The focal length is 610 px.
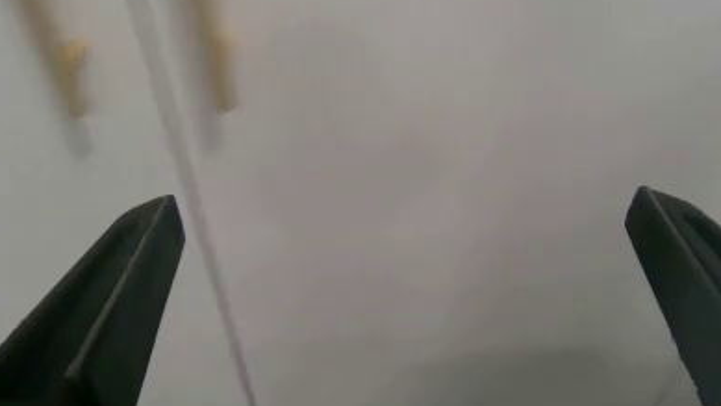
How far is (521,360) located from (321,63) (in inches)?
13.61

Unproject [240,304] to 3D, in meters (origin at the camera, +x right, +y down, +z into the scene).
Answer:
(-0.095, 0.081, 0.472)

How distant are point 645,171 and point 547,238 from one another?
0.08m

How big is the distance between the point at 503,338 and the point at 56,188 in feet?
1.20

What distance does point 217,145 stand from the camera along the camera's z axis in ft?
1.21

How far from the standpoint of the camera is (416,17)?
32.0cm

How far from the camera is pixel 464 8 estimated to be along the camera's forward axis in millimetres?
319

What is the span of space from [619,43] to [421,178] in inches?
5.47

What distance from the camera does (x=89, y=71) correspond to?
0.33 meters

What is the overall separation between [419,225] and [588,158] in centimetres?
11.9

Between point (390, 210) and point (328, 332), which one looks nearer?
point (390, 210)

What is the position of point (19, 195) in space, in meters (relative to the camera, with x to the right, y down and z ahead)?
(-0.220, -0.005, 0.389)

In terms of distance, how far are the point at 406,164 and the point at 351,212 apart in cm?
5.4

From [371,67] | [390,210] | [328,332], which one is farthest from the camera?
[328,332]

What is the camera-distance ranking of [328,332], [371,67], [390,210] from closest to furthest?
[371,67] < [390,210] < [328,332]

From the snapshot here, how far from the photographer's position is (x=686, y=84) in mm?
355

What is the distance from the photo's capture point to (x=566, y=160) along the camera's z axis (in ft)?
1.28

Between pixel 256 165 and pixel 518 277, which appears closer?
pixel 256 165

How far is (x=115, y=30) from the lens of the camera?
31.8 centimetres

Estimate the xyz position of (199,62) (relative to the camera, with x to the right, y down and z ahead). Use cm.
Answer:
(-8.7, -7.6, 33.1)

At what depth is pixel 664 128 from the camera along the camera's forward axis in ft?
1.24

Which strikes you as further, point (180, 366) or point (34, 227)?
point (180, 366)

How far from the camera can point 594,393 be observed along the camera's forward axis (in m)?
0.59
